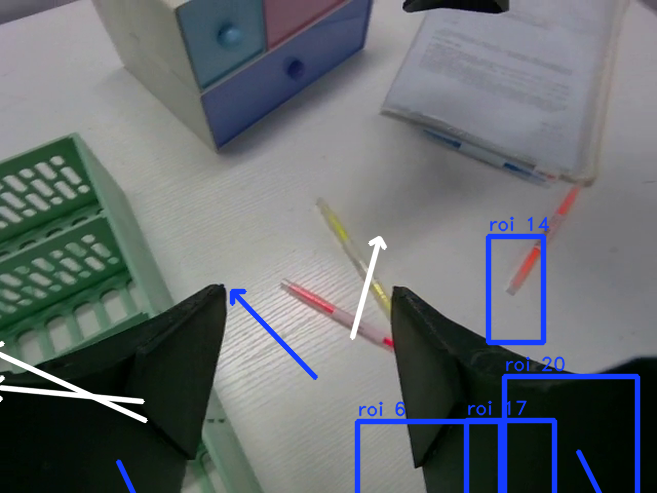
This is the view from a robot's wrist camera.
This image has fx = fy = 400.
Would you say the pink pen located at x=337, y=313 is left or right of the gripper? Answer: In this image, the pink pen located at x=337, y=313 sits on the gripper's right.
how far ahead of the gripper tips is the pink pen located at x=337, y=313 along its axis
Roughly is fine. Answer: Moving straight along its axis, the tool tip reaches the level of the pink pen located at x=337, y=313 after 10cm.
